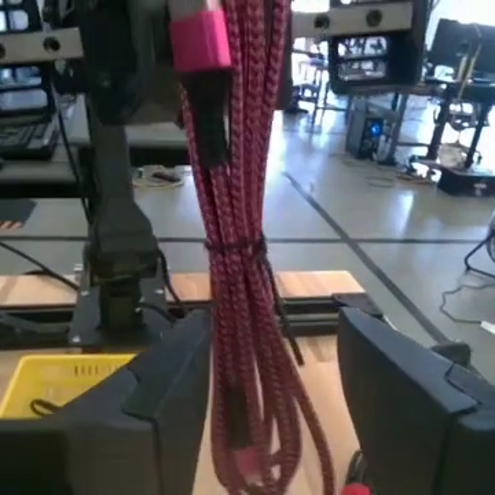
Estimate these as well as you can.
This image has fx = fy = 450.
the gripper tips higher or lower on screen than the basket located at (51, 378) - higher
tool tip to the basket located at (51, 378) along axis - 29.9 centimeters
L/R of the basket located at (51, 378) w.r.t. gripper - left
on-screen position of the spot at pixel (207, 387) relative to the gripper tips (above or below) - below
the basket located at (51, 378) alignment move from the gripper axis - 20.6 centimeters to the left, 23.9 centimeters down
